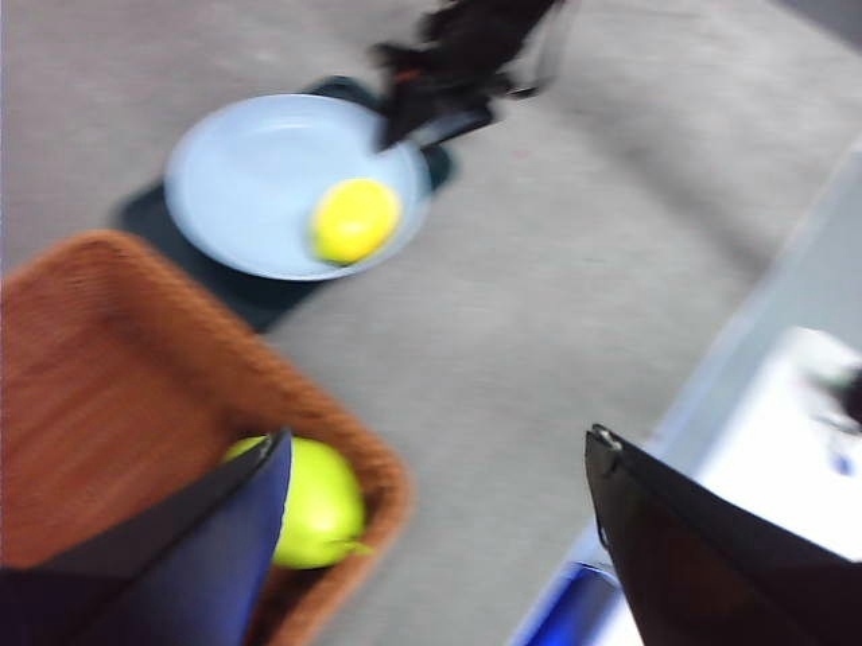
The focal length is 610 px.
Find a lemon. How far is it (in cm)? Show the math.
Position in the image: (357, 214)
Edges: (318, 254), (385, 187)
Span in pixels = sqrt((385 - 318)^2 + (254 - 187)^2) = 95 px
True span ≈ 7.6 cm
Depth = focal length * true span / span in pixels = 610 * 7.6 / 95 = 48.8 cm
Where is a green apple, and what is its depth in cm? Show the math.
Position in the image: (325, 510)
Edges: (318, 566), (337, 452)
Span in pixels = sqrt((337 - 318)^2 + (566 - 452)^2) = 116 px
True span ≈ 6.3 cm
Depth = focal length * true span / span in pixels = 610 * 6.3 / 116 = 33.1 cm
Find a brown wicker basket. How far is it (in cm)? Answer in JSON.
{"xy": [129, 369], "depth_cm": 43.7}
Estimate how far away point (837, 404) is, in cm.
50.5
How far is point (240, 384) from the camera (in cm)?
41.4
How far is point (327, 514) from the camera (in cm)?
33.6
